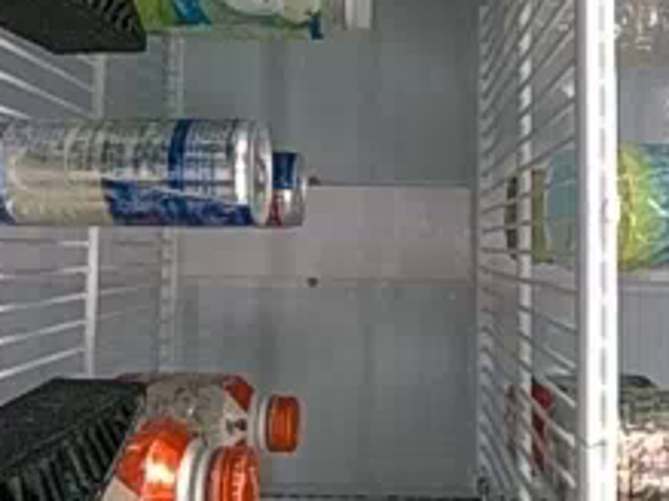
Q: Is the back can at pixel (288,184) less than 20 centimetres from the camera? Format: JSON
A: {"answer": false}
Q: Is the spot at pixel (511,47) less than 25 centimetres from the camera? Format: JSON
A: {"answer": false}
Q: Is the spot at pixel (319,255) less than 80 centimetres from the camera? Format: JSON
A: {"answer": true}
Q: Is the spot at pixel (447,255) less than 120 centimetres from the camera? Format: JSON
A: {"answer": true}
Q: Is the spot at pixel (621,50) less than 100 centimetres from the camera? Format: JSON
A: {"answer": true}
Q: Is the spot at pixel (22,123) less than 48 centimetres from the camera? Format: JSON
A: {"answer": true}
